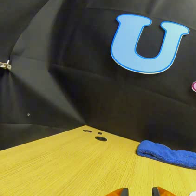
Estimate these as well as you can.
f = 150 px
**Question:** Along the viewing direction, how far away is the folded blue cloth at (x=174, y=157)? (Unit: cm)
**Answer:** 51.9 cm

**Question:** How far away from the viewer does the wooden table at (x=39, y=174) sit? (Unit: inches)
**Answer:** 10.6 in

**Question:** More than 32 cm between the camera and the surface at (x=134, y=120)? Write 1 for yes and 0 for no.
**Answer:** 1

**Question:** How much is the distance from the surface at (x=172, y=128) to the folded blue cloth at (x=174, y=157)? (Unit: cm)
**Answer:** 17.4 cm

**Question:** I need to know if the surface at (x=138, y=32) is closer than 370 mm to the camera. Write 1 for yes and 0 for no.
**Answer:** 0

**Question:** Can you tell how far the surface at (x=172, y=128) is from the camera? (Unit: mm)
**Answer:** 640 mm

